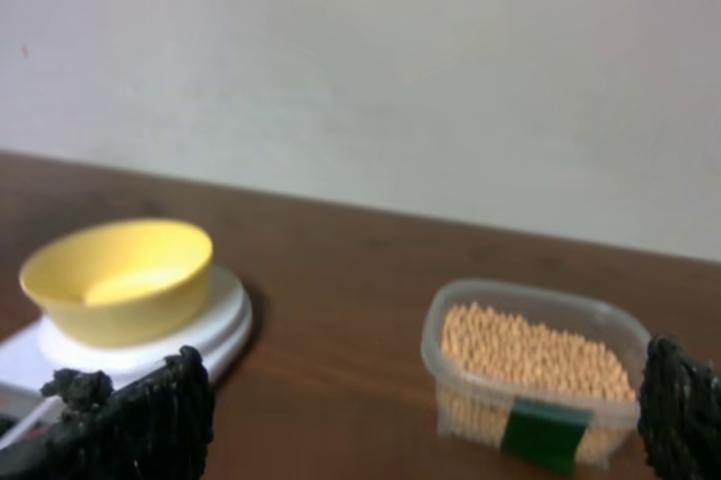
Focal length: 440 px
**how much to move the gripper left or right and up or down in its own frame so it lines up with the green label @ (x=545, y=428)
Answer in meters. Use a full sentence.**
The in-plane displacement from the gripper axis to the green label @ (x=545, y=428) amounts to 0.078 meters to the right and 0.146 meters down.

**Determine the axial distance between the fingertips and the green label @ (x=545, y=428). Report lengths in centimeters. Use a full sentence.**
The along-axis distance from the fingertips to the green label @ (x=545, y=428) works out to 12.1 centimeters.

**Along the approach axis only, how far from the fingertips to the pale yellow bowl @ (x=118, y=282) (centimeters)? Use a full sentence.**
Depth-wise, along the approach, the pale yellow bowl @ (x=118, y=282) lies in front of the fingers by 23.0 centimeters.

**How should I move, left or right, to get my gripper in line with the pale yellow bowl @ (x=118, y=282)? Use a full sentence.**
To center on the pale yellow bowl @ (x=118, y=282), the arm must translate left.

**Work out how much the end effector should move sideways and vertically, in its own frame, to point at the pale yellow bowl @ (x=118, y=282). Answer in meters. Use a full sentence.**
To line the gripper up with the pale yellow bowl @ (x=118, y=282) in its own frame, it should move 0.246 meters to the left and 0.107 meters down.

